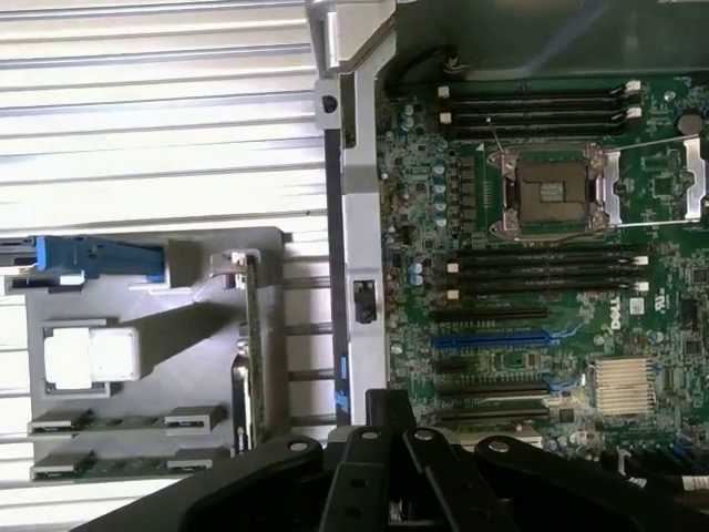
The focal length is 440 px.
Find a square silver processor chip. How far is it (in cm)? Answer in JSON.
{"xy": [552, 188], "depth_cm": 34.9}
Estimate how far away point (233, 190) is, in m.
0.37
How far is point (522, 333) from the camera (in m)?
0.35
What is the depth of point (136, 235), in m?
0.37
